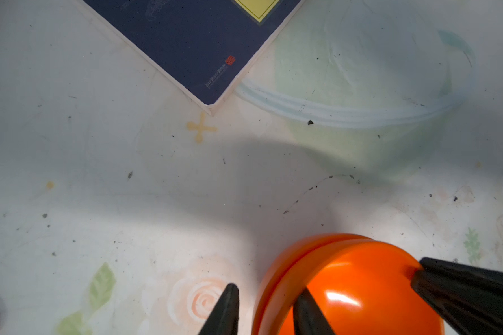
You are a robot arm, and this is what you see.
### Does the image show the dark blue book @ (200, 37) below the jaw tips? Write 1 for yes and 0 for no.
0

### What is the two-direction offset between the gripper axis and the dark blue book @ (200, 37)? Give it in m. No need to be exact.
0.05 m to the left, then 0.11 m up

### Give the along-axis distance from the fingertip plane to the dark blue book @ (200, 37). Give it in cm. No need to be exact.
11 cm

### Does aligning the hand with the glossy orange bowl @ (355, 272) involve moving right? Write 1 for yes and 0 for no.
1

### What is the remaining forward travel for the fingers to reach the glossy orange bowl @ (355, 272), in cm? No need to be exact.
3 cm

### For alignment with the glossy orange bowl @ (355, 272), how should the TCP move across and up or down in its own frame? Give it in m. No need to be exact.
0.06 m to the right, then 0.03 m down

